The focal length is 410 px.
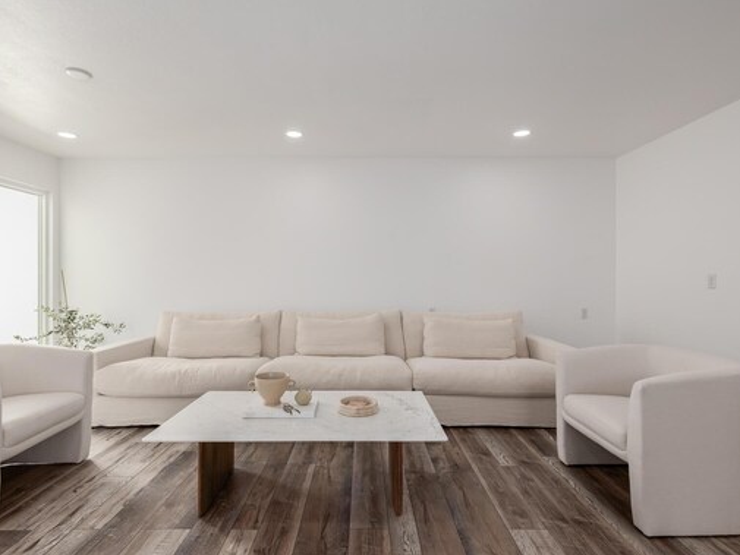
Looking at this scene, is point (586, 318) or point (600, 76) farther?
point (586, 318)

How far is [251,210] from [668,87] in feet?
11.3

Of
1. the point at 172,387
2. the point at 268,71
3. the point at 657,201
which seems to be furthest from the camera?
the point at 657,201

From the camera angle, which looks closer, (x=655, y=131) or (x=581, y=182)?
(x=655, y=131)

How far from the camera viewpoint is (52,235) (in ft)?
12.9

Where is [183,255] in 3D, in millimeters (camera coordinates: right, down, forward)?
(-1862, -216, 4032)

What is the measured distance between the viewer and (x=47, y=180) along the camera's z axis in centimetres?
390

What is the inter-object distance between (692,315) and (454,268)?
1921 mm

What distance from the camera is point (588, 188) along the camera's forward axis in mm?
4126

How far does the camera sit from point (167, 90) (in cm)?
260

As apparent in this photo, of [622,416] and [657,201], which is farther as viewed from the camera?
[657,201]

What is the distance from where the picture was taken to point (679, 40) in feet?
6.93

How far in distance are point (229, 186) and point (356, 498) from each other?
317 cm

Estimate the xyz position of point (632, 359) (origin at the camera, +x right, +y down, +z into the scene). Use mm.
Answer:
(1580, 497, 2472)

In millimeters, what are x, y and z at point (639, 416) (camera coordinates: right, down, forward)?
(1139, 591, 1730)

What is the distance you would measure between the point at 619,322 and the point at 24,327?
5.78m

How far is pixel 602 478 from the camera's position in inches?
89.9

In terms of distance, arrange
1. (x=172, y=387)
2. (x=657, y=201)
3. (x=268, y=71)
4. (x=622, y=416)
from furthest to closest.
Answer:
(x=657, y=201), (x=172, y=387), (x=268, y=71), (x=622, y=416)

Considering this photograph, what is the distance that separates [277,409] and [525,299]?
287 cm

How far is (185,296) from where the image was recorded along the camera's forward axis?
402 cm

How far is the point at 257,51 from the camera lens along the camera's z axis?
2.18 meters

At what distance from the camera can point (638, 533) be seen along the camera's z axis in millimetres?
1762

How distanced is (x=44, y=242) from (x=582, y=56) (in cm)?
472
